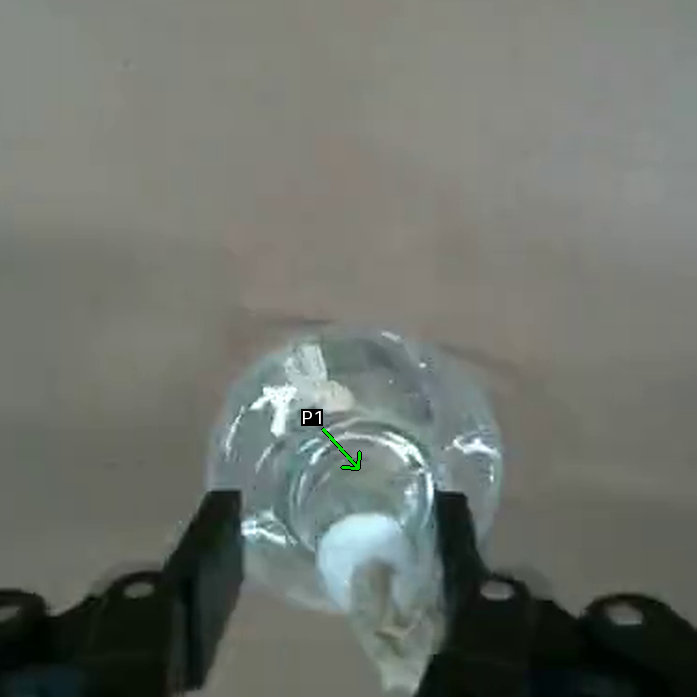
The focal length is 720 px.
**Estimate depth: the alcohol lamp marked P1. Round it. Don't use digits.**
sixteen centimetres

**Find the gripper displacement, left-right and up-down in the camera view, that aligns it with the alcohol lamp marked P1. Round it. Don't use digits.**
right zero centimetres / up one centimetre

